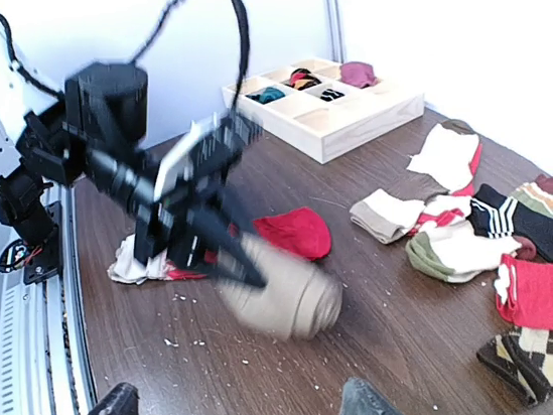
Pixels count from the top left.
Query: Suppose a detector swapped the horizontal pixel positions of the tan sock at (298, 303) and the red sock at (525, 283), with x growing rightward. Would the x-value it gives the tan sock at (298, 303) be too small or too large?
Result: Too large
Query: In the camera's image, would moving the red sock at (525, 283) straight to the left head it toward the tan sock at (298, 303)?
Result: Yes
